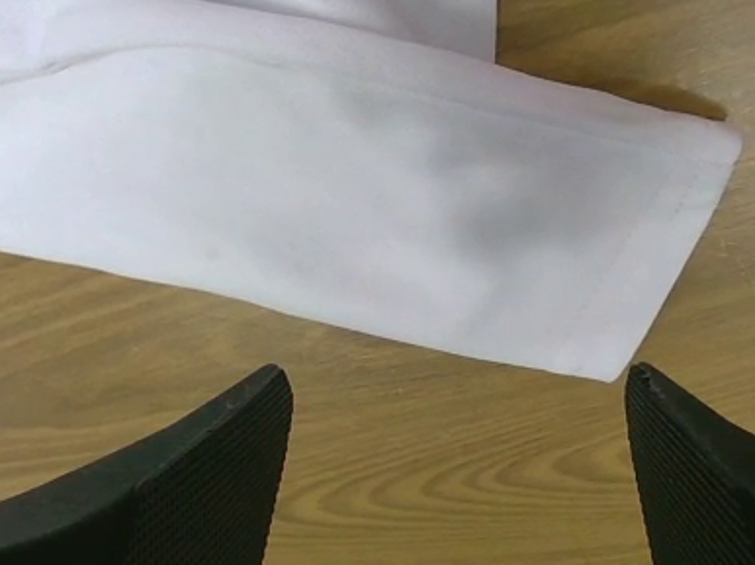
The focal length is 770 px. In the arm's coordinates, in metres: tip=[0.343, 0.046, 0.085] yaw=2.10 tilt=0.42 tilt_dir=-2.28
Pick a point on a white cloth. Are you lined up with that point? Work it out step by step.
White cloth: pixel (173, 45)
Going straight down, the gripper lands at: (492, 252)
Error right in the image ≈ -0.079 m
Error up in the image ≈ 0.052 m
Image right, in the arm's axes = (cos(yaw), sin(yaw)) = (cos(2.10), sin(2.10)) = (-0.505, 0.863)
Image up, in the arm's axes = (-sin(yaw), cos(yaw)) = (-0.863, -0.505)
Move = error right × image right + error up × image up = -0.079 × (-0.505, 0.863) + 0.052 × (-0.863, -0.505) = (-0.005, -0.094) m
New position = tip + move = (0.343, 0.046) + (-0.005, -0.094) = (0.338, -0.048) m
Length of the move = √((-0.005)² + (-0.094)²) = 0.094 m
Lined up (within 0.02 m)? 0.094 ≥ 0.02, so no
